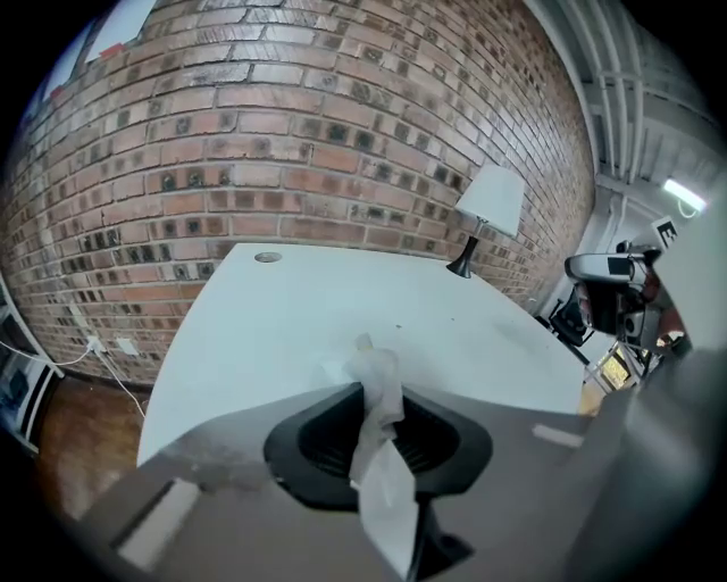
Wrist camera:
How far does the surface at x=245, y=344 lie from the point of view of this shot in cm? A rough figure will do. approx. 16 centimetres
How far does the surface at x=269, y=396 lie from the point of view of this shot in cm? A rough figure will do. approx. 13 centimetres
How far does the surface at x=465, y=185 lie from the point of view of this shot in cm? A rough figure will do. approx. 50 centimetres
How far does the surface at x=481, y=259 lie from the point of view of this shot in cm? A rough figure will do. approx. 77 centimetres
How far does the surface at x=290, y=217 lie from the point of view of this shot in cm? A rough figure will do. approx. 39 centimetres
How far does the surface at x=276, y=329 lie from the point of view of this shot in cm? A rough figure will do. approx. 19 centimetres
